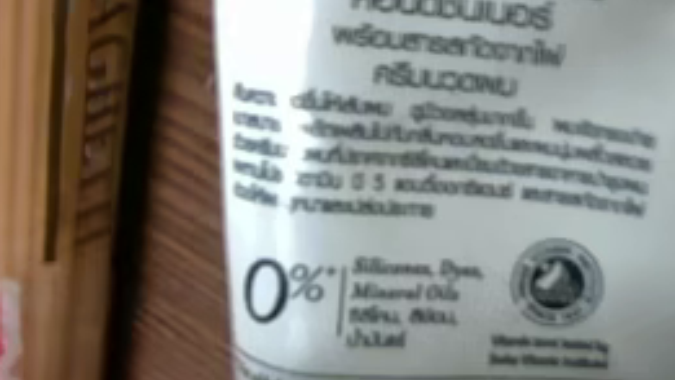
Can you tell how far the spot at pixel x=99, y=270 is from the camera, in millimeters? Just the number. 155
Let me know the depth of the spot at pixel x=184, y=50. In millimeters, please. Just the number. 137
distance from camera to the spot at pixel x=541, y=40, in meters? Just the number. 0.063
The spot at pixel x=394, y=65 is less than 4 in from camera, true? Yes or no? Yes
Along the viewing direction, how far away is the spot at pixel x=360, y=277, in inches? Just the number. 2.7
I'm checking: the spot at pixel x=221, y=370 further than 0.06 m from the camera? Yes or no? Yes
